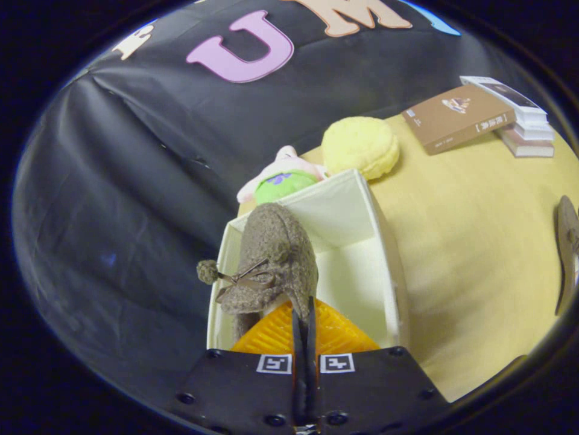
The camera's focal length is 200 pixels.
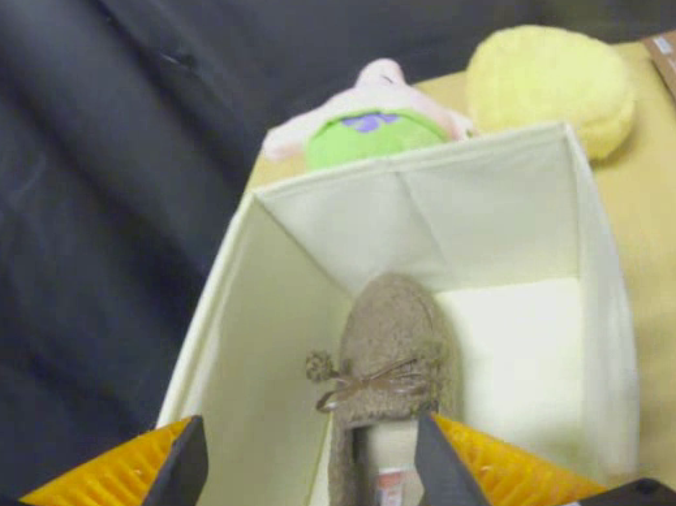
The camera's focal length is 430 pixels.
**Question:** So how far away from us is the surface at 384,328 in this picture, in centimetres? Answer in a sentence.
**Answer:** The surface at 384,328 lies at roughly 27.4 centimetres from the camera.

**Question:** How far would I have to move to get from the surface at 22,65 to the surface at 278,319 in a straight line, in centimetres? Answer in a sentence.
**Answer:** Measured point to point, the surface at 22,65 and the surface at 278,319 are 62.1 centimetres apart.

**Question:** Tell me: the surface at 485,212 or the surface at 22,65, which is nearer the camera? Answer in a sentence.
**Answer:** Out of the surface at 485,212 and the surface at 22,65, closest to the camera is the surface at 485,212.

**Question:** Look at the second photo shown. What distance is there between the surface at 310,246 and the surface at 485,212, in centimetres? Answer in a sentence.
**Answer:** The surface at 485,212 lies at a distance from the surface at 310,246 of about 12.1 centimetres.

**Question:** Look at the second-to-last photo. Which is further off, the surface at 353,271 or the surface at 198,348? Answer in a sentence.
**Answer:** Of the surface at 353,271 and the surface at 198,348, the one sitting further away is the surface at 198,348.

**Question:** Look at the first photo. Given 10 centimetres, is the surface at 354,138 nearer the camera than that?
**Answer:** no

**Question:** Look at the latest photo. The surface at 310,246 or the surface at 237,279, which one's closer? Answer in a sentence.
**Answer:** Checking the surface at 237,279 against the surface at 310,246, the one with less depth is the surface at 237,279.

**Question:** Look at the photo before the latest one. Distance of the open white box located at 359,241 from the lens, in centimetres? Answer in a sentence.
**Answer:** The photo places the open white box located at 359,241 at a depth of 30.3 centimetres.

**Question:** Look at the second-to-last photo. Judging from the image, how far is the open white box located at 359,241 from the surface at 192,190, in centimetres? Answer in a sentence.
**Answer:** Going straight from the open white box located at 359,241 to the surface at 192,190 covers 63.9 centimetres.

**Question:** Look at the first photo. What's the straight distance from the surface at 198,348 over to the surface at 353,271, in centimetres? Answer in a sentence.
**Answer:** The surface at 353,271 lies at a distance from the surface at 198,348 of about 69.0 centimetres.

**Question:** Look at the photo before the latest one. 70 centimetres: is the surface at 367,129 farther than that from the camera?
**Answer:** no

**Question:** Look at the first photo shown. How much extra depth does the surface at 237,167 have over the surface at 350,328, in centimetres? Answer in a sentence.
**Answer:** Compared with the surface at 350,328, the surface at 237,167 is farther from the lens by 65.8 centimetres.

